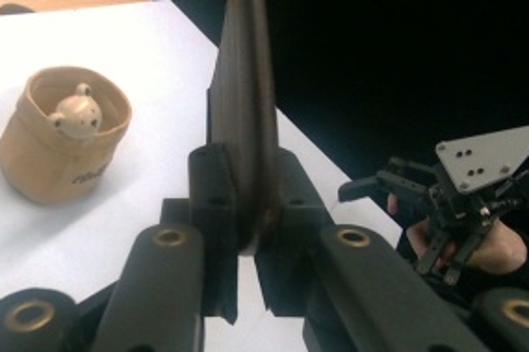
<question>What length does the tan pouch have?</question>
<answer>About 10.6cm, I think.</answer>
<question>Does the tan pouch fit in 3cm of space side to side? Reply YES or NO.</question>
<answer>NO</answer>
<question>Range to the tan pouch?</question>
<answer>Around 27.8cm.</answer>
